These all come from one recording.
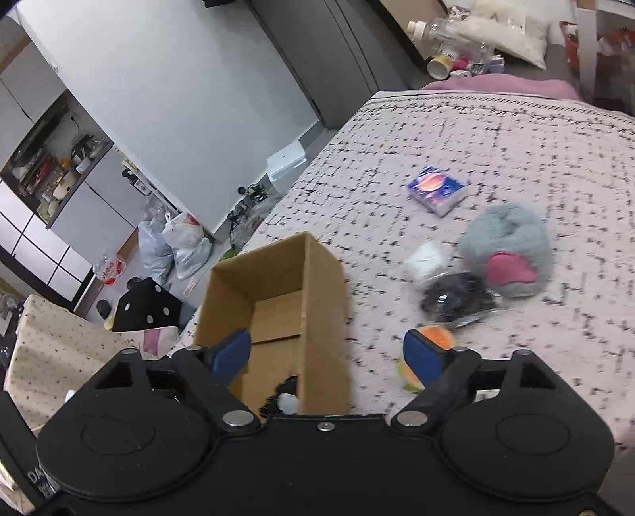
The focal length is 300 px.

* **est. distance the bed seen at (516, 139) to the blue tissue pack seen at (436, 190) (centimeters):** 17
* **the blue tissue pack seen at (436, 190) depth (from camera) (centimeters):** 35
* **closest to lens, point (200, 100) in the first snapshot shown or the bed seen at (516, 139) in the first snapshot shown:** bed seen at (516, 139) in the first snapshot shown
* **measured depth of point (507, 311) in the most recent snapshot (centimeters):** 24
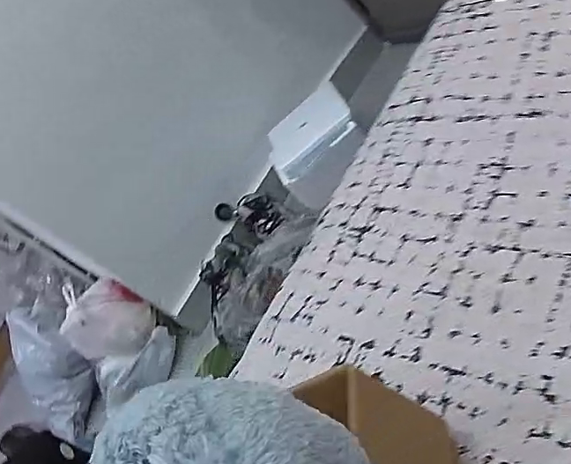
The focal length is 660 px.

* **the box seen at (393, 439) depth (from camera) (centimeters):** 28
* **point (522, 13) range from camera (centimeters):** 50
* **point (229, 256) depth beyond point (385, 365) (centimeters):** 96
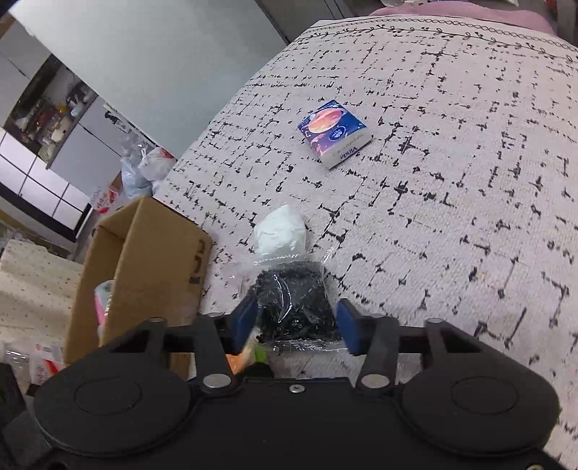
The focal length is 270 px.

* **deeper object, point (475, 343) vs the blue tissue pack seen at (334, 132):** blue tissue pack seen at (334, 132)
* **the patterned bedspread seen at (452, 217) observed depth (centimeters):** 16
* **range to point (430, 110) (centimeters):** 20
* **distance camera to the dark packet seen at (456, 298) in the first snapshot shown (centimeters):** 25
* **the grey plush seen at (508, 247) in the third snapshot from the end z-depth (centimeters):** 22
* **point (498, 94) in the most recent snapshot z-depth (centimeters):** 17
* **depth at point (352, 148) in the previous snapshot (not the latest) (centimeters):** 132
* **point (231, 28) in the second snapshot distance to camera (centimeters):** 147
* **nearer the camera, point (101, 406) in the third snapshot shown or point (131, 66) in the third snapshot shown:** point (101, 406) in the third snapshot shown
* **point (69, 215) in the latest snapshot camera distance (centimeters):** 218
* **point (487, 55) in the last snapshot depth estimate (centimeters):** 19
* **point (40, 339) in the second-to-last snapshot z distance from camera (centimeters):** 149
